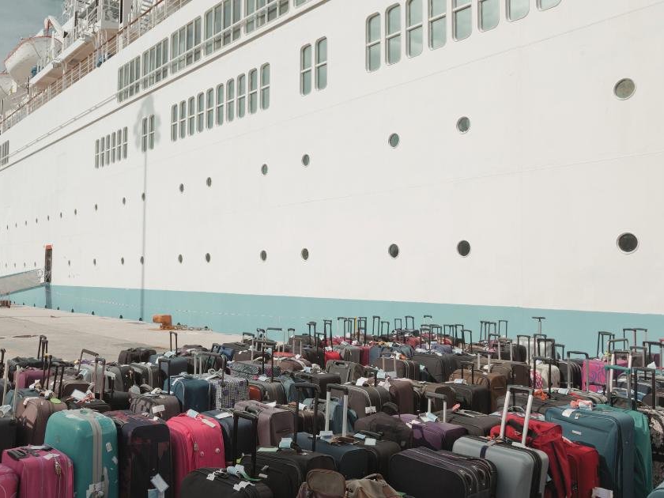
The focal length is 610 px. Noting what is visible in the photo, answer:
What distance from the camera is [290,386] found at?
5.83 m

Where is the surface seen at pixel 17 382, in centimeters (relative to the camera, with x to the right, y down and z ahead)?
(-325, 138, 603)

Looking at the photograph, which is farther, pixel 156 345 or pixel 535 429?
pixel 156 345

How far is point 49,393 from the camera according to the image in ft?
15.6

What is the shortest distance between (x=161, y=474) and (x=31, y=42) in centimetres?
4156

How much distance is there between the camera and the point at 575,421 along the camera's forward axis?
4523 millimetres

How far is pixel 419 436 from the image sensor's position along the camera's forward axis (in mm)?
4208

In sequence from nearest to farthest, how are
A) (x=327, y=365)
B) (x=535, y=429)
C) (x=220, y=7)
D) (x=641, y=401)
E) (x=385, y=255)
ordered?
(x=535, y=429), (x=641, y=401), (x=327, y=365), (x=385, y=255), (x=220, y=7)

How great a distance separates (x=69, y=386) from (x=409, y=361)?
12.4 ft

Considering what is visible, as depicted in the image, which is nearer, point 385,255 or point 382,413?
point 382,413

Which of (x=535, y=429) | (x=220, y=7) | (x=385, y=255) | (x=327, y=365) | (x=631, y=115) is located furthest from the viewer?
(x=220, y=7)

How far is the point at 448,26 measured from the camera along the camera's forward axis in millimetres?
12933

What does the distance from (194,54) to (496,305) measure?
577 inches

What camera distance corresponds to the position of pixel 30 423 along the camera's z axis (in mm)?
4239

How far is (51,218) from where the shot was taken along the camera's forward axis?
30.7 m

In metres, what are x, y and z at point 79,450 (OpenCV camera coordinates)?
(-1.62, 1.29, 3.76)

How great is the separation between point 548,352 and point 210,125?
45.3ft

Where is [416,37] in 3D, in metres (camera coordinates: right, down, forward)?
(1.87, -4.70, 13.68)

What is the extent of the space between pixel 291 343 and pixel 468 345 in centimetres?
275

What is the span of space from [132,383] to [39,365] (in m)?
1.30

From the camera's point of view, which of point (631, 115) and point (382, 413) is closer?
point (382, 413)

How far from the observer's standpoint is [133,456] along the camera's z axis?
3.92 metres

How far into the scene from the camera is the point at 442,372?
24.0 ft
